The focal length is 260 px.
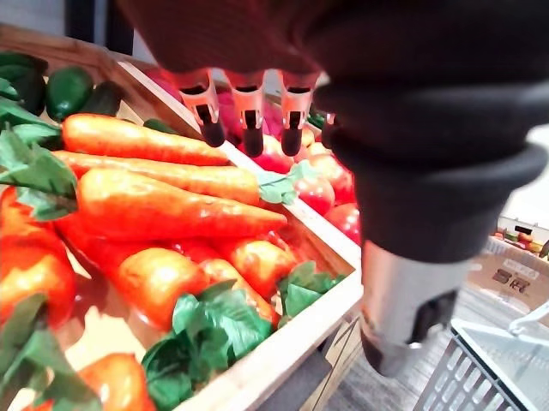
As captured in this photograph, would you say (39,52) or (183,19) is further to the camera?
(39,52)

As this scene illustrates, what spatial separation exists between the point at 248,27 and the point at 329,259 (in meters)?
0.162

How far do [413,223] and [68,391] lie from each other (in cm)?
12.2

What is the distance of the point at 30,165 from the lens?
12.1 centimetres

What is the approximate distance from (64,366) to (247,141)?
142mm

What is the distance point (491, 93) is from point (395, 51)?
18 millimetres

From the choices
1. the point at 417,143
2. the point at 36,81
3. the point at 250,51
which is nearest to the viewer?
the point at 417,143

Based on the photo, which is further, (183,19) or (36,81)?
(36,81)

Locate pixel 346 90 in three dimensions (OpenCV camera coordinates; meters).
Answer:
(0.014, -0.026, 0.055)

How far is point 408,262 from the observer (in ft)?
0.214

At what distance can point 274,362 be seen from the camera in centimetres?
11.4

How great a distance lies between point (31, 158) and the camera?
5.02 inches

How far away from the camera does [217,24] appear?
7.0 cm

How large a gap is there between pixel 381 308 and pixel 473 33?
66 mm

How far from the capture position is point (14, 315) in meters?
0.095

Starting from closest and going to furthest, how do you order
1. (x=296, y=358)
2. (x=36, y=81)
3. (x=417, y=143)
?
(x=417, y=143) → (x=296, y=358) → (x=36, y=81)

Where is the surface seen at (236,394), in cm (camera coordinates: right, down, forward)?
(-1.8, 7.0, 10.1)

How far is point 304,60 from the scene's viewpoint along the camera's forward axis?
8.8 cm

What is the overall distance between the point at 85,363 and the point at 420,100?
16.1 centimetres

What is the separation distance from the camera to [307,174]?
261 millimetres

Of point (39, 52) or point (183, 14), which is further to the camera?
point (39, 52)

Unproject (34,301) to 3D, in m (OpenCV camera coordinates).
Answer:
(-0.098, 0.035, 0.103)

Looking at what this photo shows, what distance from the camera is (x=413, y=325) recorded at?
0.241ft
